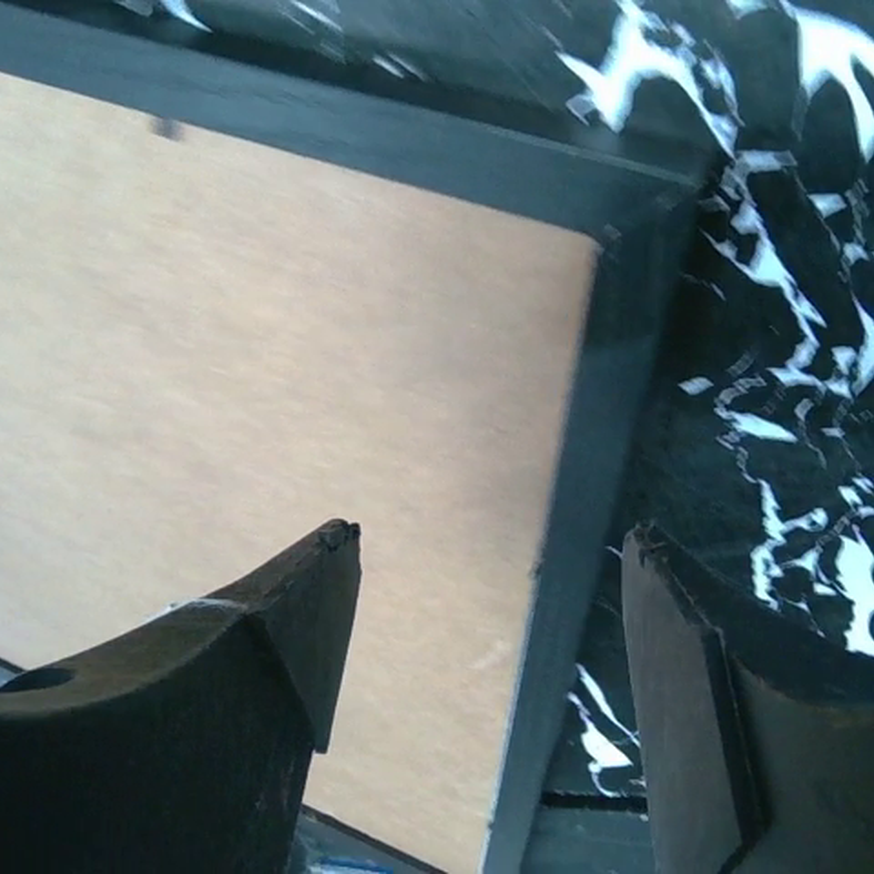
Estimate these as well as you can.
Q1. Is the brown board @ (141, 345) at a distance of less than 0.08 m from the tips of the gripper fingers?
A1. No.

